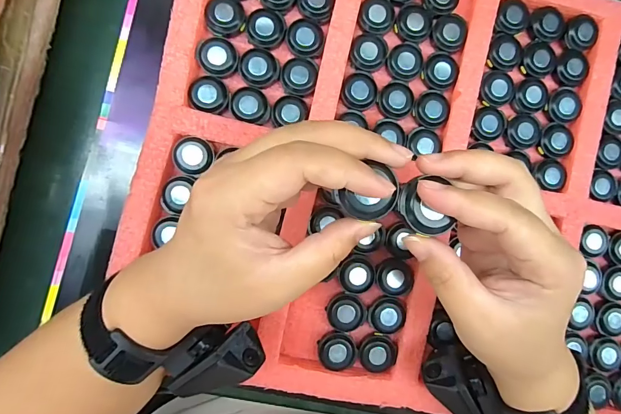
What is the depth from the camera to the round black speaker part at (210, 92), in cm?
29.2
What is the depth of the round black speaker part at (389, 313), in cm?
30.7
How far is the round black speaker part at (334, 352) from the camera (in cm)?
30.3
